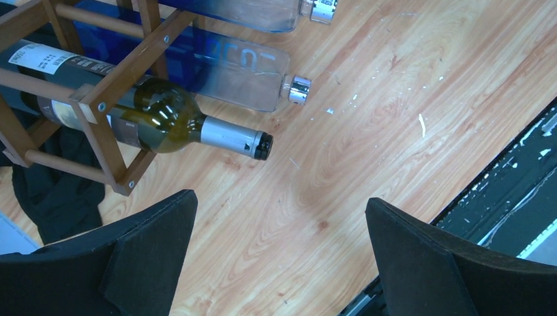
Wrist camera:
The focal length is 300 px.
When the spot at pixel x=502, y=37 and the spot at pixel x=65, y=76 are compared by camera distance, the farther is the spot at pixel x=502, y=37.
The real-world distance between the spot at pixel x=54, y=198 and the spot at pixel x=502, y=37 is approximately 68.7 cm.
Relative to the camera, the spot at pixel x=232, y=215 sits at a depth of 45.9 cm.
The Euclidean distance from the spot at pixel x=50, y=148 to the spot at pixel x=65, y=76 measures 20.8 cm.
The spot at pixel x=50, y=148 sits 42.0 cm from the camera.
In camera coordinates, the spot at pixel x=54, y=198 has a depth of 42.9 cm.
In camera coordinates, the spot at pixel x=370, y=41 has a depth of 42.6 cm.
